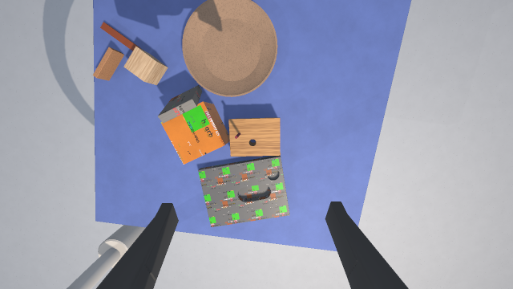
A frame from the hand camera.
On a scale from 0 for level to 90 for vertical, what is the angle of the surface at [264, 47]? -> 26°
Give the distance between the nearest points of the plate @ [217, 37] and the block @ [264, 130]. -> 0.052 meters
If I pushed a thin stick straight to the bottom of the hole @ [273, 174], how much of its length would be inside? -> 0.010 meters
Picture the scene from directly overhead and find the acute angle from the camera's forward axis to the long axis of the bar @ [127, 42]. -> 59°
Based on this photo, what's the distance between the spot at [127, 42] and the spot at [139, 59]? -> 0.080 meters
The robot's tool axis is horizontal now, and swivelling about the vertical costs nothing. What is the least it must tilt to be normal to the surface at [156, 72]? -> 0°
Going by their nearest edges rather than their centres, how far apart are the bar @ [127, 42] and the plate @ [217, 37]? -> 0.097 meters
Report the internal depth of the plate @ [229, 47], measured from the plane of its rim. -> 0.020 meters
